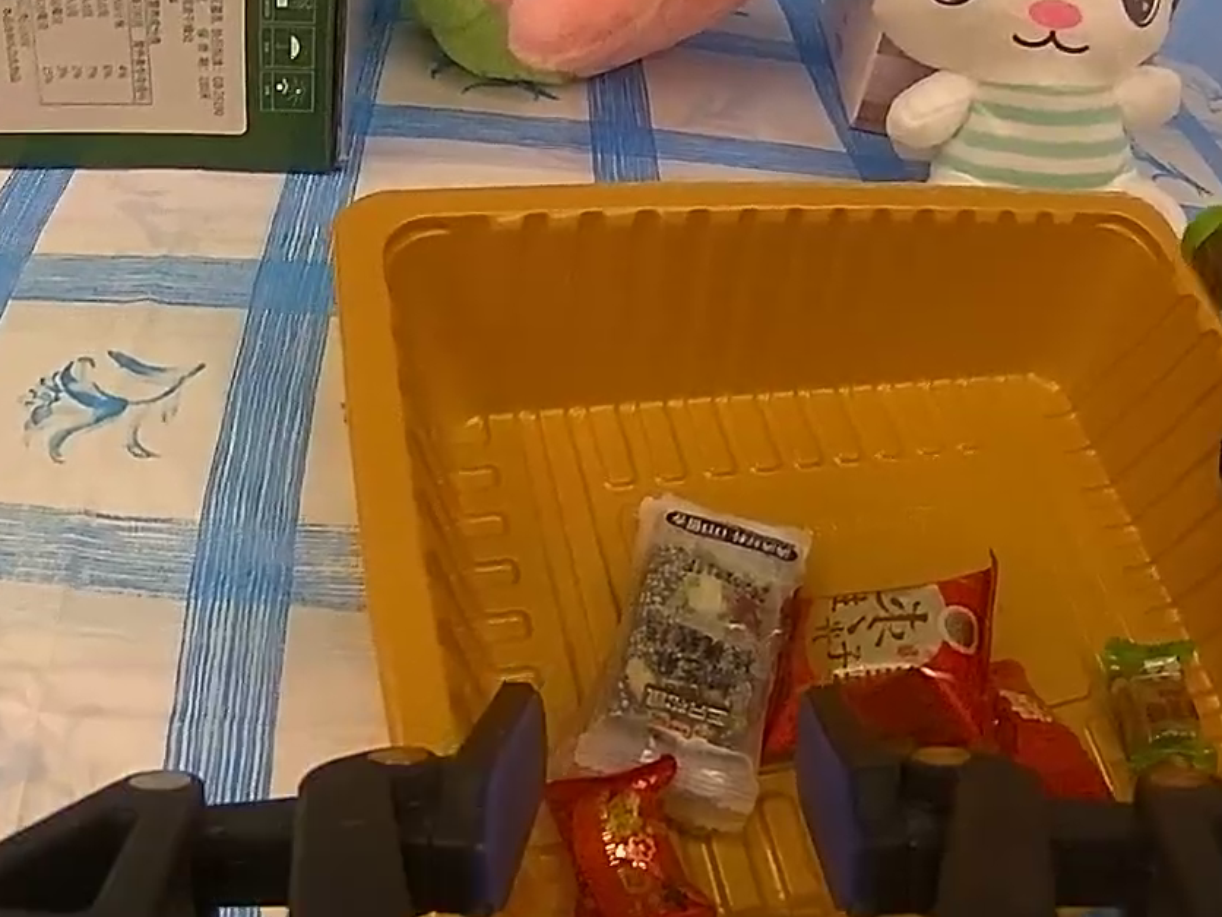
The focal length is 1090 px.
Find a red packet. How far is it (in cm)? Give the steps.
Position in the image: (904, 651)
Edges: (779, 670), (989, 653)
Apparent size = √((989 - 779)² + (670 - 653)²) = 211 px
True size ≈ 5.2 cm
Distance from the camera = focal length × true size / apparent size = 1090 × 5.2 / 211 = 26.9 cm
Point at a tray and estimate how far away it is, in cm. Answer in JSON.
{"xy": [943, 380], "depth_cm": 36.7}
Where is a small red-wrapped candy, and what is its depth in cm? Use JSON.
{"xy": [635, 895], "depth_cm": 21.8}
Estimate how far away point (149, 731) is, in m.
0.239
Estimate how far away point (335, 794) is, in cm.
8.9
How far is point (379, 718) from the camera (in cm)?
25.6
